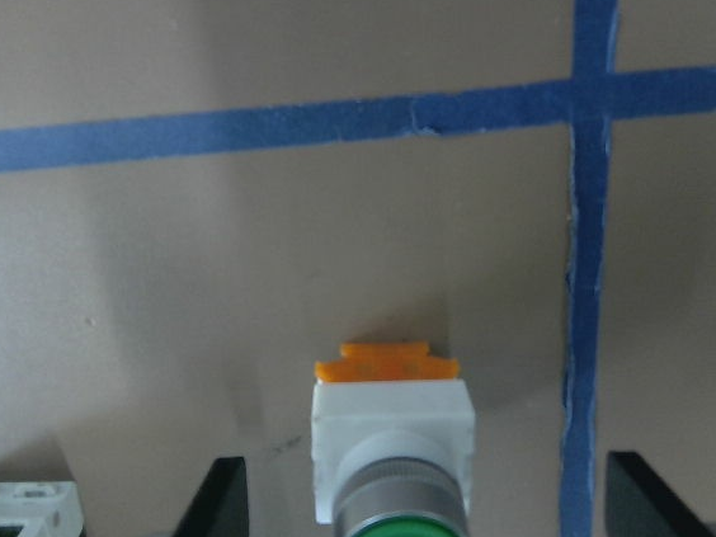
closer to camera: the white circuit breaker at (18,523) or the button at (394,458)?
That's the button.
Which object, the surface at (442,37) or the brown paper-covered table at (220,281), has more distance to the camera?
The brown paper-covered table at (220,281) sits farther back.
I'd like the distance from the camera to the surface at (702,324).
About 6.3 in from the camera.
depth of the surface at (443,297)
I'd say 6.2 in.
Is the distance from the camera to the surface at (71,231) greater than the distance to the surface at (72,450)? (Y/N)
N.
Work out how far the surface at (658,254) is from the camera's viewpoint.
Depth: 6.0 in.
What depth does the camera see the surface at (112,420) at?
It's roughly 6.7 in from the lens.
